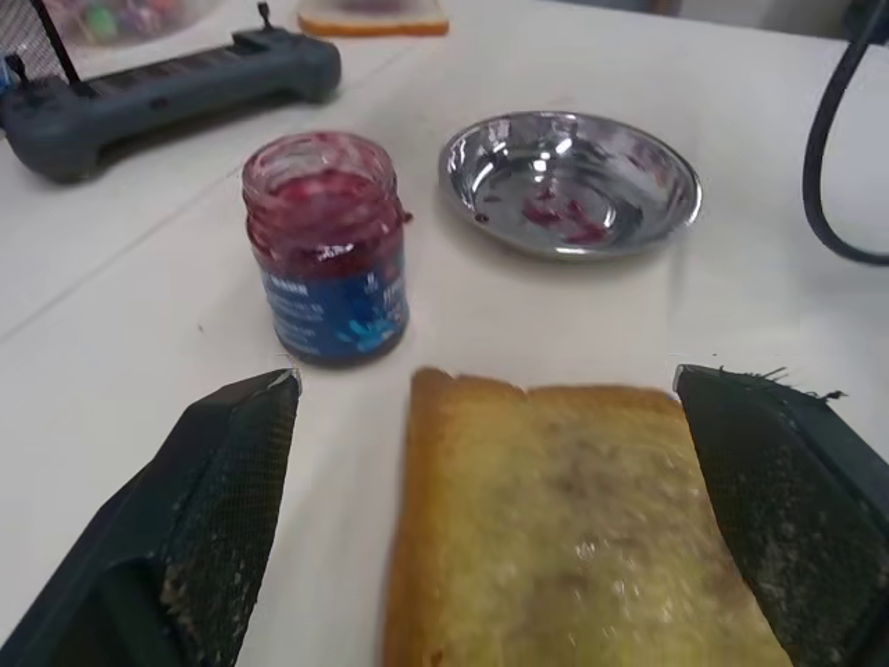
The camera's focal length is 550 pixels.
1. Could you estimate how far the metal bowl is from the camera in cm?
about 33 cm
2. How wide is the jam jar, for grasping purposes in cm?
about 5 cm
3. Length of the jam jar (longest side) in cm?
about 9 cm
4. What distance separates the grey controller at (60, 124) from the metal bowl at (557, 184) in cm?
about 29 cm
